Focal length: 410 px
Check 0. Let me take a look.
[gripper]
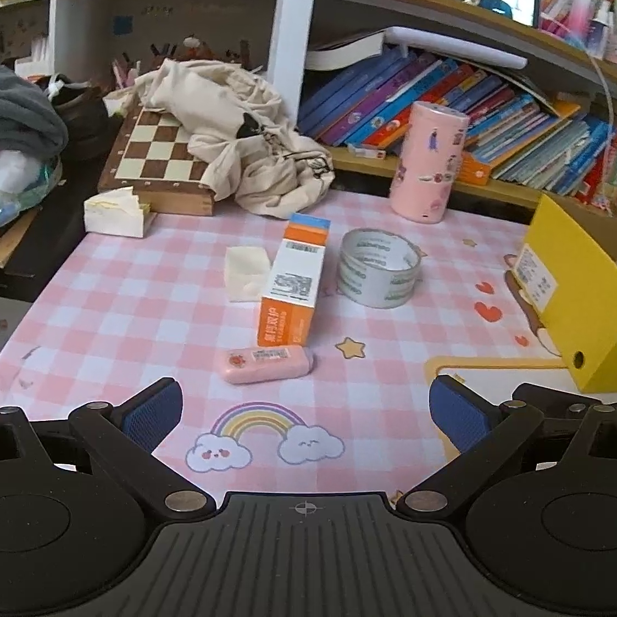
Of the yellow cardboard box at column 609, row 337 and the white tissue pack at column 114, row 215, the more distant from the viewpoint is the white tissue pack.
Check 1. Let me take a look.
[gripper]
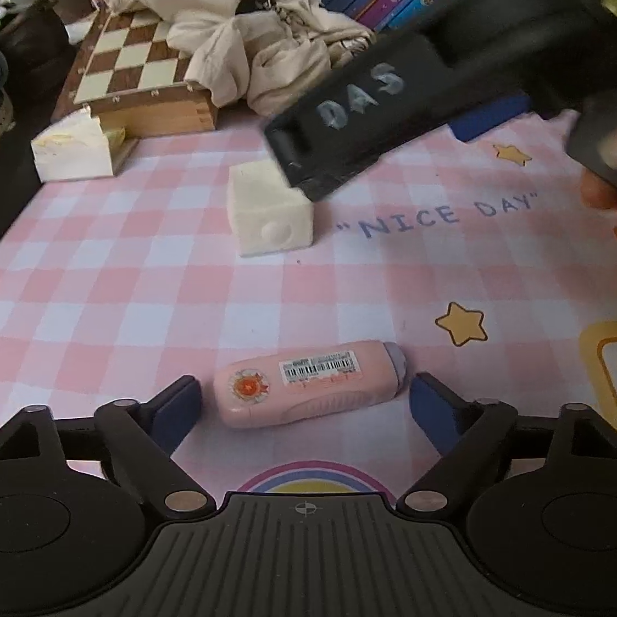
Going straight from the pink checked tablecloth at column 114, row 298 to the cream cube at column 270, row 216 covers 9 cm.
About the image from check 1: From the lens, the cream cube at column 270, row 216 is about 21 cm away.
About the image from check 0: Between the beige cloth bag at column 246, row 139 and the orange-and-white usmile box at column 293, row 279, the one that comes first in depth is the orange-and-white usmile box.
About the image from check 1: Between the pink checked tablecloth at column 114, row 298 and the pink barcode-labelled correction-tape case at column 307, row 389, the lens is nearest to the pink barcode-labelled correction-tape case.
